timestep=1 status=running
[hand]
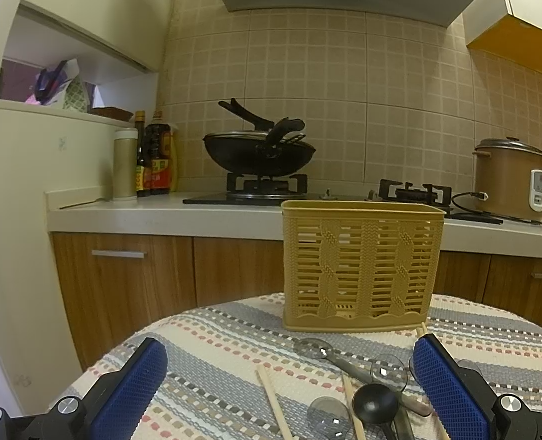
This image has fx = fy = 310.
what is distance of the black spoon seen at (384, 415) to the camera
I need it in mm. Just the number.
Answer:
184
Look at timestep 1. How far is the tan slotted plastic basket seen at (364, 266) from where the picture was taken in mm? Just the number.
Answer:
320
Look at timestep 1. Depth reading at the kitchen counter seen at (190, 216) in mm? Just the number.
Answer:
552
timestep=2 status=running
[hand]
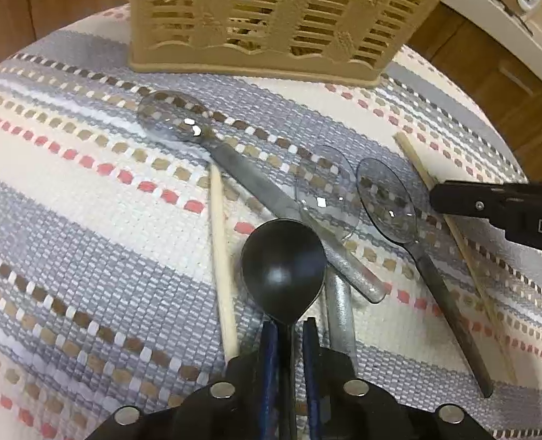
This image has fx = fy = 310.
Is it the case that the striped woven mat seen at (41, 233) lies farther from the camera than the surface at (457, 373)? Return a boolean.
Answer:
false
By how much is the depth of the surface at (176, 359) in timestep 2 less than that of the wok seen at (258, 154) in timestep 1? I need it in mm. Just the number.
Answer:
608
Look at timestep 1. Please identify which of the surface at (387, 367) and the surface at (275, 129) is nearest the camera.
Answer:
surface at (387, 367)
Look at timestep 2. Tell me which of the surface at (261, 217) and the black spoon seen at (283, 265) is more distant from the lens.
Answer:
surface at (261, 217)
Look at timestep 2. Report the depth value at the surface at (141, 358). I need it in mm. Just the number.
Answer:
110
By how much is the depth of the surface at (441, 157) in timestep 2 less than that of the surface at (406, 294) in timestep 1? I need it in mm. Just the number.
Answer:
119
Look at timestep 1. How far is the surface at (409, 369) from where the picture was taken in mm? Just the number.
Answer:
252
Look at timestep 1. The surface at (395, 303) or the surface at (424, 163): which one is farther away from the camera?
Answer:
surface at (424, 163)
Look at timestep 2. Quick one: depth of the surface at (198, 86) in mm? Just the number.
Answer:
174
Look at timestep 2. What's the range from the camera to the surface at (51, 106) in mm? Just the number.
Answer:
145
